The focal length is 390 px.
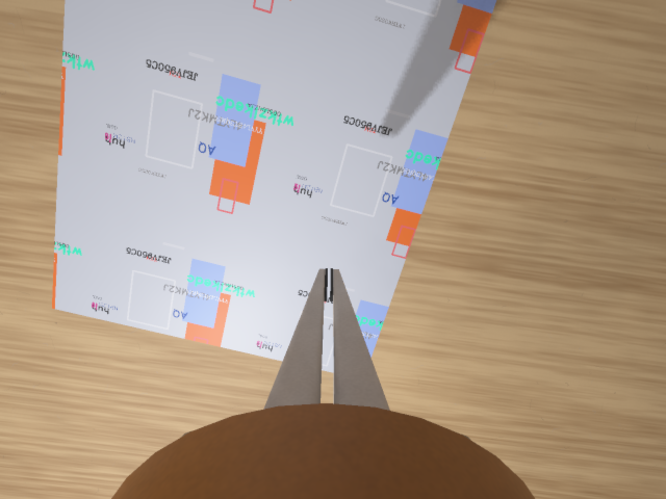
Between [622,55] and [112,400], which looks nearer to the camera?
[622,55]

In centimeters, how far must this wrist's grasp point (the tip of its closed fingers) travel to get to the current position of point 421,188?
9.2

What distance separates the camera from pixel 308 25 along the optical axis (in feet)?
0.663

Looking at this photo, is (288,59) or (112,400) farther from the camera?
(112,400)

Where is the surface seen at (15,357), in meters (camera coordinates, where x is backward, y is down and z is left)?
(-0.267, 0.073, 0.216)

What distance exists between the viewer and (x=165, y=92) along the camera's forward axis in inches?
8.37

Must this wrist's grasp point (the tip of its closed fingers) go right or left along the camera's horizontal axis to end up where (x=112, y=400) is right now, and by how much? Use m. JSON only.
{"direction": "left", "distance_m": 0.154}

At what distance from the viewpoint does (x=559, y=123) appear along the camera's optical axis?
217 mm

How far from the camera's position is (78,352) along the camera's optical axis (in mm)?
266

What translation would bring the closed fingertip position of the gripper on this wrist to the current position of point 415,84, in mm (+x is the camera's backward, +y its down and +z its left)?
(-41, -98, -46)

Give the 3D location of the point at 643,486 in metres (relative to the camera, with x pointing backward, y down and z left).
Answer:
(-0.303, 0.182, -0.239)

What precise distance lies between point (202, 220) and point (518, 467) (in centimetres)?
29.0

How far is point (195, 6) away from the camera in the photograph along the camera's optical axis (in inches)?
7.86

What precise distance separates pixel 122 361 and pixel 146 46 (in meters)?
0.198

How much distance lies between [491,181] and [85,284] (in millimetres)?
256

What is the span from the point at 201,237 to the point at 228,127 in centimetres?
6.8

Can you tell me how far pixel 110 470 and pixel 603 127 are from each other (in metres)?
0.404

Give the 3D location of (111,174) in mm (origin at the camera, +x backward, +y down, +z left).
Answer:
(-227, -43, 127)

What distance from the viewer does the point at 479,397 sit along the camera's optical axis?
27.7 cm

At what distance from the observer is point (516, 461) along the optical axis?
0.295 m

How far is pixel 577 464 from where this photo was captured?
11.66 inches

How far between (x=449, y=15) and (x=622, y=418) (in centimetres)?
29.4

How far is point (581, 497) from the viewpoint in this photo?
0.307 meters

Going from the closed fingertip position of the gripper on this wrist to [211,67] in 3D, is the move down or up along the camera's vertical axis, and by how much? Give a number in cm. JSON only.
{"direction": "up", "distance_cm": 10.7}

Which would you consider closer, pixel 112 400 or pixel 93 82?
pixel 93 82
